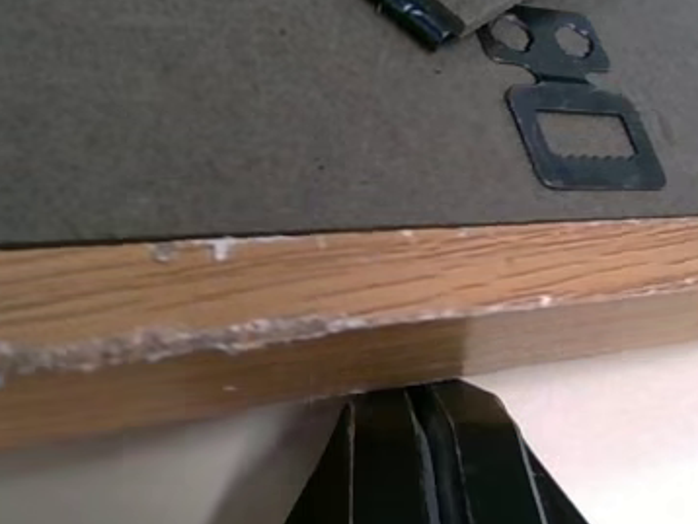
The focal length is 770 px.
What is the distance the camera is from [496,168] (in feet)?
0.295

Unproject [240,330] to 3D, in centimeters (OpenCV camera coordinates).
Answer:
(-0.9, 0.6, 6.6)

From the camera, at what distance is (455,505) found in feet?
0.221

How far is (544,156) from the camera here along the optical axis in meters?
0.095

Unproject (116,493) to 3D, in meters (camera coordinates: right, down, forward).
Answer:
(-0.028, 0.028, 0.091)

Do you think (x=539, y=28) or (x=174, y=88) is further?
(x=539, y=28)

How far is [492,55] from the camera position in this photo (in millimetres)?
102

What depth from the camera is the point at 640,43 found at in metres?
0.121

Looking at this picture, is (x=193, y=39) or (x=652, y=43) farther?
(x=652, y=43)

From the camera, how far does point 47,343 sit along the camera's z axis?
6.1cm

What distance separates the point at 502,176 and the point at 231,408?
0.040 m

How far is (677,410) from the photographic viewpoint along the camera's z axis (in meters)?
0.127

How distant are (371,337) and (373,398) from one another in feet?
0.053

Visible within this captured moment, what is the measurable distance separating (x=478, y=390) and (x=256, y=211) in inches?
1.39

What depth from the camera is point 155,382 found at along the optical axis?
6.8 cm

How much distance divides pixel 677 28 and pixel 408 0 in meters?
0.058

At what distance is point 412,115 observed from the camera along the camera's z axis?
8.9 centimetres

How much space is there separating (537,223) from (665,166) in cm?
3.1

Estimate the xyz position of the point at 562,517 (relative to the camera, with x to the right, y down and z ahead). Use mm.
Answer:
(20, 23, 68)
